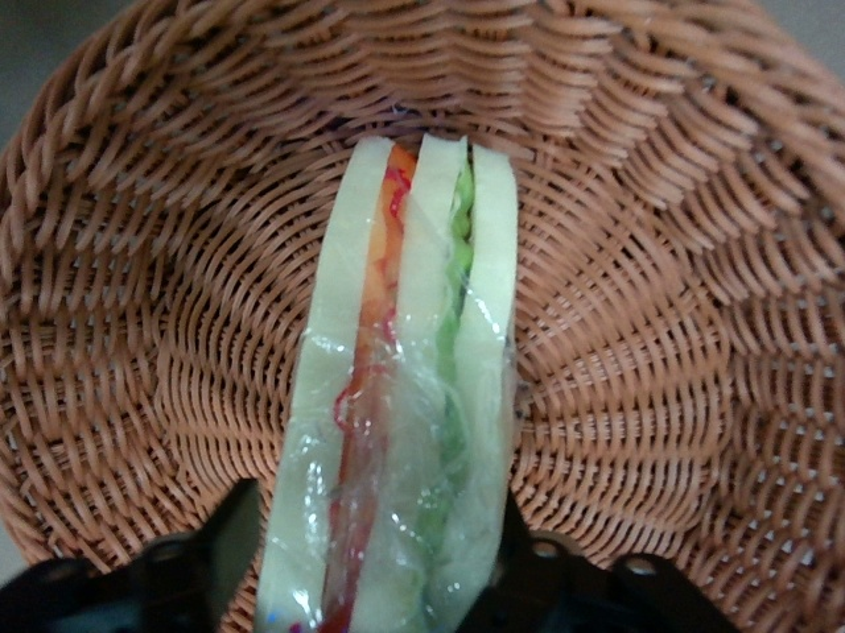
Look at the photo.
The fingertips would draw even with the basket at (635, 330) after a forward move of 0.014 meters.
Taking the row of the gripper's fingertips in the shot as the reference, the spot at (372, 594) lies below it.
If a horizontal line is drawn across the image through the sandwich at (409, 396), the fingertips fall below it.
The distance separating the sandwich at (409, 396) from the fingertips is 0.068 meters.
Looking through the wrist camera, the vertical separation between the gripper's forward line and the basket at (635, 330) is 0.048 meters up.
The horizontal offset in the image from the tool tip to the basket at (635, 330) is 0.082 meters right.
